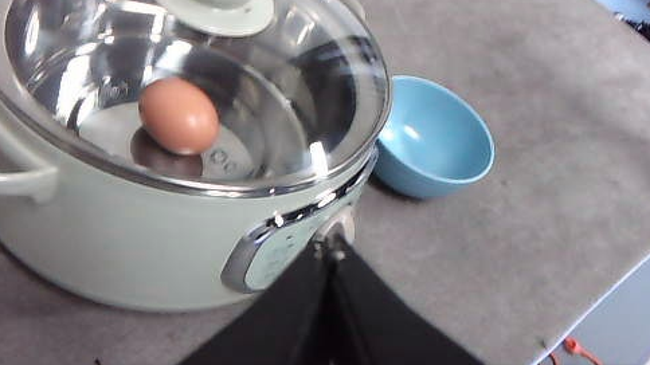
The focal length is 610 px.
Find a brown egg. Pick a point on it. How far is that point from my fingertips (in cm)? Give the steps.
Where the fingertips would meet: pixel (327, 255), depth ≈ 13.3 cm
Brown egg: pixel (180, 116), depth ≈ 38.1 cm
Ahead = object depth − fingertip depth = 38.1 − 13.3 = 24.8 cm
Right of the fingertips ≈ -9.2 cm
Down from the fingertips ≈ -3.7 cm
Distance = √(ahead² + right² + down²) = √(24.8² + (-9.2)² + (-3.7)²) = 26.7 cm
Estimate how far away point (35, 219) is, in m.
0.309
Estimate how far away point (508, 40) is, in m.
0.779
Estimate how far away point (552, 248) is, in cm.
54.3
